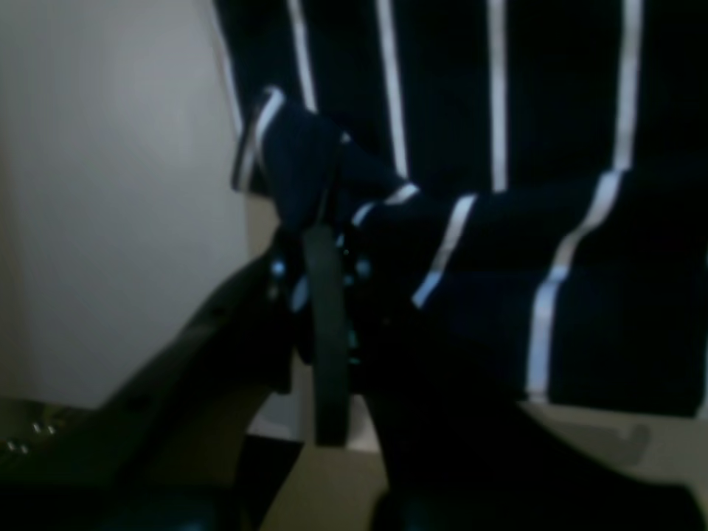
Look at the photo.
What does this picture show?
A dark gripper is at a piece of dark fabric with white stripes, which is lying on a pale surface.

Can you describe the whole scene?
The photo is dim and a bit blurry, with a dark gripper reaching in from the bottom. It is at the edge of a dark, white-striped cloth that looks partly folded or bunched up on a pale surface. Some small shiny things can be made out in the lower left corner.

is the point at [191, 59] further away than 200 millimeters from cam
No

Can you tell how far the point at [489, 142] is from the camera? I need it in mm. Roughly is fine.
The camera is 114 millimeters from the point at [489, 142].

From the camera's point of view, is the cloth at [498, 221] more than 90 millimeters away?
Yes

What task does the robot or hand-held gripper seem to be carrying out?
Handling or folding fabric

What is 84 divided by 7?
12

